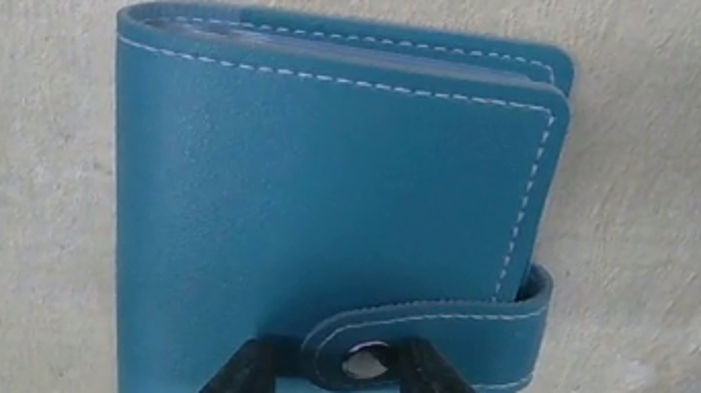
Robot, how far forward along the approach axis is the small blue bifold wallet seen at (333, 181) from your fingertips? Around 13 mm.
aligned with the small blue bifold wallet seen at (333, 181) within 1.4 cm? No.
